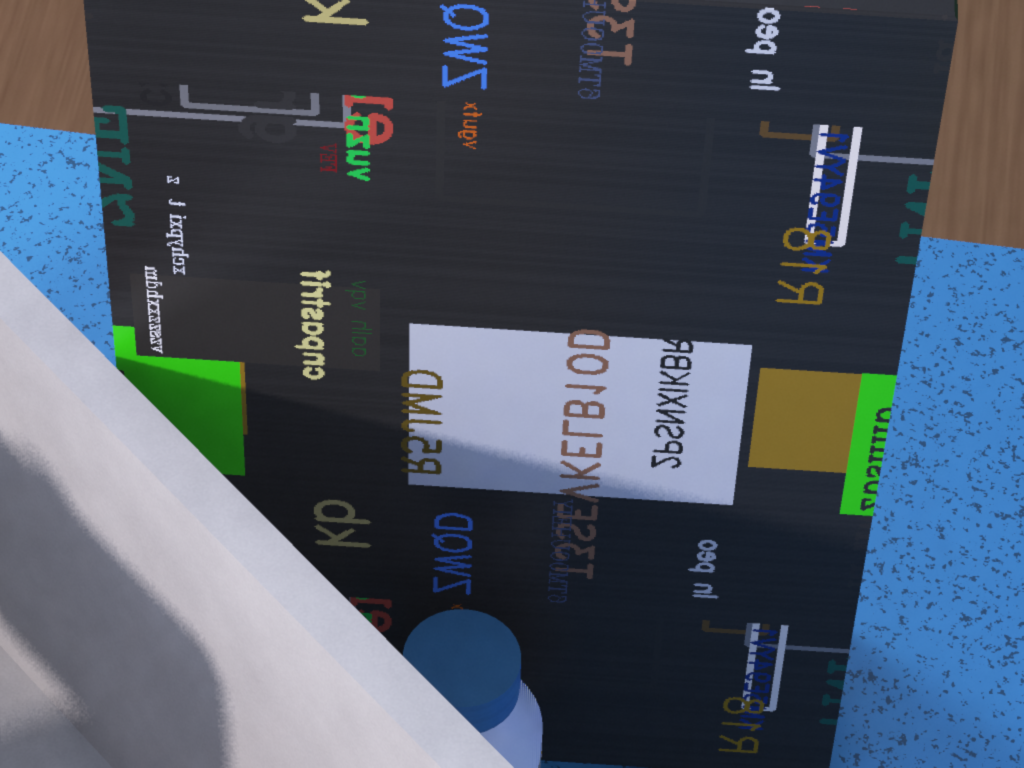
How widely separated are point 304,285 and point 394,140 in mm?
57

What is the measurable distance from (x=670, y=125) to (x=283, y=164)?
9.0cm

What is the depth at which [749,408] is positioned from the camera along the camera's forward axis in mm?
907

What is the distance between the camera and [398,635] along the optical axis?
0.99m

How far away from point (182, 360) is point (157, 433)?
2.4 centimetres

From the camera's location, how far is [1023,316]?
114.3 cm

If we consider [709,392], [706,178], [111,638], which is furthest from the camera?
[111,638]

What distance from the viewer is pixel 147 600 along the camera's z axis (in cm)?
93.2

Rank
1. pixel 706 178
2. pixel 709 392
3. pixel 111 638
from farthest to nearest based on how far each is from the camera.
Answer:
pixel 111 638 > pixel 709 392 > pixel 706 178

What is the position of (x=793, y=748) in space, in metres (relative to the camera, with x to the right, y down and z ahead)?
(0.078, 0.101, 1.023)

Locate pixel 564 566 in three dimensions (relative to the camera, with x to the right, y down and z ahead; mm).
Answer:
(14, 47, 963)

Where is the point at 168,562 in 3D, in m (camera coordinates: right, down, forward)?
(-0.084, 0.044, 0.906)

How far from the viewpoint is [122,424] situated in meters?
0.89

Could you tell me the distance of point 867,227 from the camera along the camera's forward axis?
853 mm

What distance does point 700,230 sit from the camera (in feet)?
2.81

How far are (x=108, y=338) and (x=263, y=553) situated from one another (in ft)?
0.89

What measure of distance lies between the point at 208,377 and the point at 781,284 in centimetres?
14.5

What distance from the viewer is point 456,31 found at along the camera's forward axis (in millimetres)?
811

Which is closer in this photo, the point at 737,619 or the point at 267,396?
the point at 267,396

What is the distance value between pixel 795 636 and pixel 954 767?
86 mm

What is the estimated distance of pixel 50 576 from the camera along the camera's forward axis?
98.4 centimetres

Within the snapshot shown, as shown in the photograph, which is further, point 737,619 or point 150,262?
point 737,619
